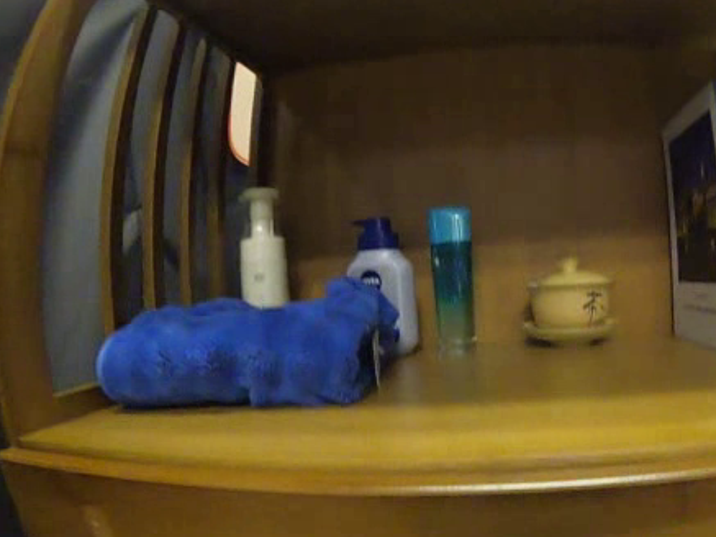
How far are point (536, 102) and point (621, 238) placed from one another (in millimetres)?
192

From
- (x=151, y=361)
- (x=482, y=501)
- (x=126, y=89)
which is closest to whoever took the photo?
(x=482, y=501)

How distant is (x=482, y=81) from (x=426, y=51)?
0.077 metres

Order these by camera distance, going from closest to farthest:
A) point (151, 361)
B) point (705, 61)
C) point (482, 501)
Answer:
point (482, 501)
point (151, 361)
point (705, 61)

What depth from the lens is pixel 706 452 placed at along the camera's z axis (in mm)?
146

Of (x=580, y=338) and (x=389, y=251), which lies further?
(x=389, y=251)

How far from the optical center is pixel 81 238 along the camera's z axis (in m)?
1.061

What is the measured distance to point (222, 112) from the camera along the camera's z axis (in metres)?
0.511

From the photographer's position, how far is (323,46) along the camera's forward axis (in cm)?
54.8

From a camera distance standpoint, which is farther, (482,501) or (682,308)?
(682,308)

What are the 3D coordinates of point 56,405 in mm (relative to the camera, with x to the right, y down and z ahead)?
(-195, 82, 287)

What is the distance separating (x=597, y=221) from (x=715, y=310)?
18.1 centimetres

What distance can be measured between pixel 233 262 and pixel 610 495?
445mm

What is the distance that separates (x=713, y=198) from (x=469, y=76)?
1.019 feet

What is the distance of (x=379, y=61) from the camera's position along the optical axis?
584 mm

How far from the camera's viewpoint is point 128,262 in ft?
1.263

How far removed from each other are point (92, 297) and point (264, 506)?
3.341ft

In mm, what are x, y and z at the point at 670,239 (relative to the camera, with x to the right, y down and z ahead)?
(308, -44, 475)

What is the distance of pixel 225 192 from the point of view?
0.523 metres

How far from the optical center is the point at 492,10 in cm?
46.2

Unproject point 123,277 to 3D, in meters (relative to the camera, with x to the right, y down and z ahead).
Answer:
(-0.174, 0.000, 0.370)

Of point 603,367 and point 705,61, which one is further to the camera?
point 705,61

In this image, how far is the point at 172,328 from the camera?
0.305 metres
